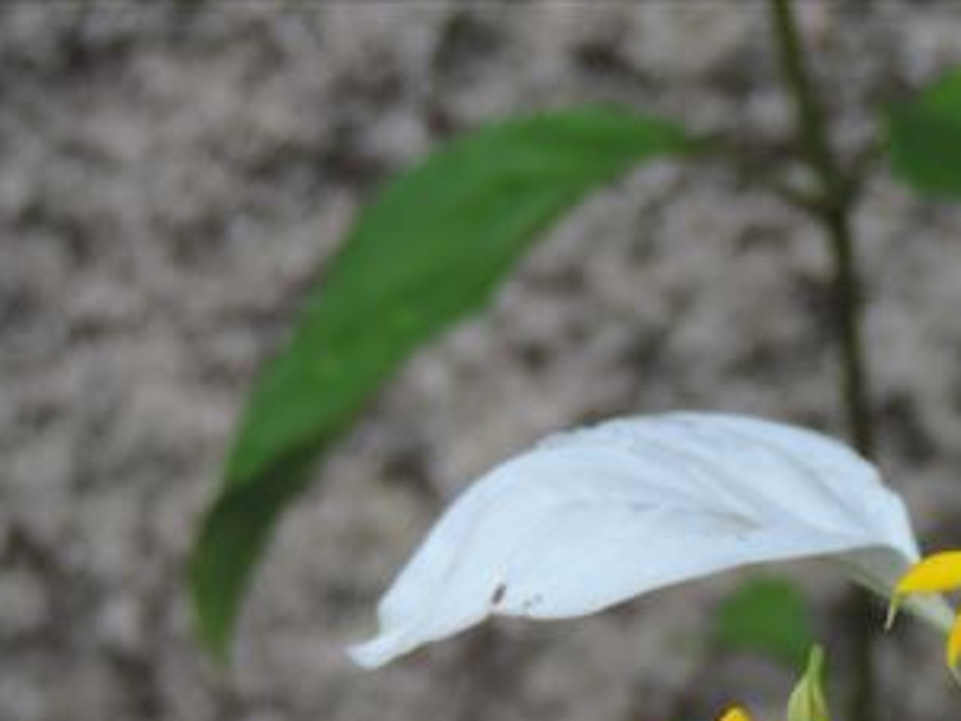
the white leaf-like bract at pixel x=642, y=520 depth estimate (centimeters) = 22.4
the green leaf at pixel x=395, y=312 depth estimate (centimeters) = 29.0
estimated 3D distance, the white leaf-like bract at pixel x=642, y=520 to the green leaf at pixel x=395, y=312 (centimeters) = 7.3
